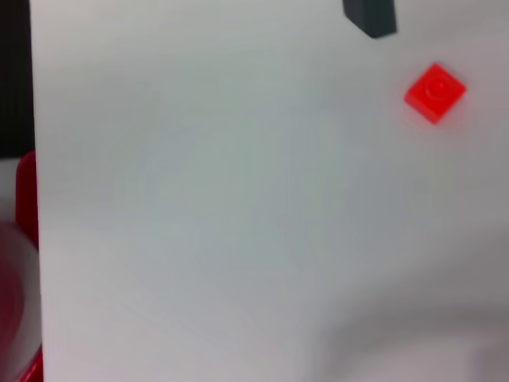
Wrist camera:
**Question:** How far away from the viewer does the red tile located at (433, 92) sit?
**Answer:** Maybe 21.3cm.

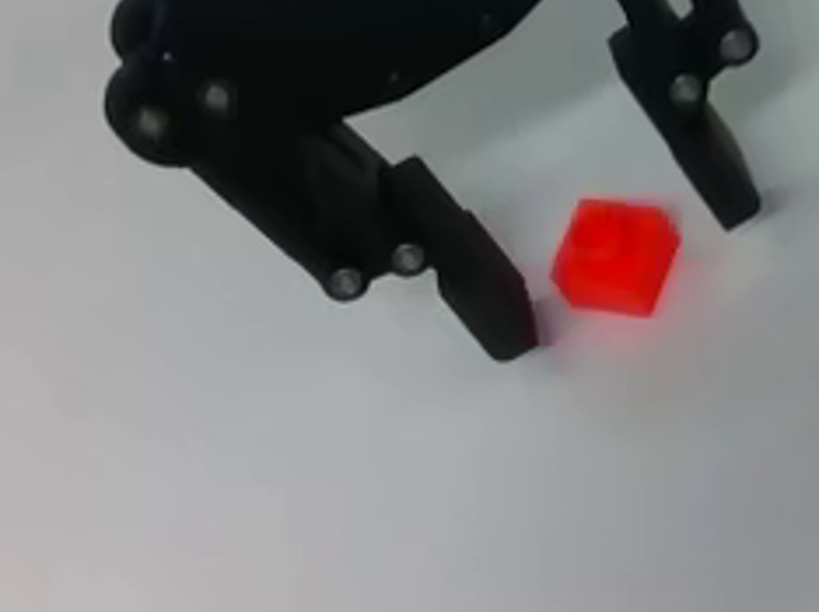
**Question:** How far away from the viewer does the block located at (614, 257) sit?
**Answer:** Maybe 33.9cm.

